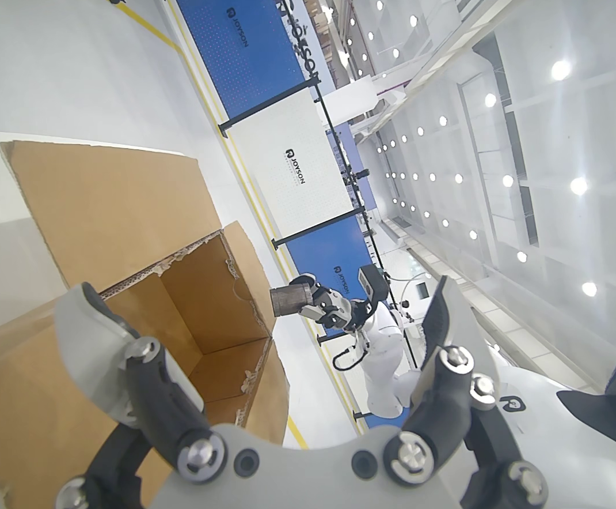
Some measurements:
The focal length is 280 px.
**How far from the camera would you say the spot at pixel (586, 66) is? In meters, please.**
3.531 m

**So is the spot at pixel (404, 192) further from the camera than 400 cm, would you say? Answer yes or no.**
yes

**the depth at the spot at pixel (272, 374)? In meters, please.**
0.483 m

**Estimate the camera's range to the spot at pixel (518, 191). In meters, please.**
5.232 m

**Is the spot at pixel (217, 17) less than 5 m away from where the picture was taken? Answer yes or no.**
yes

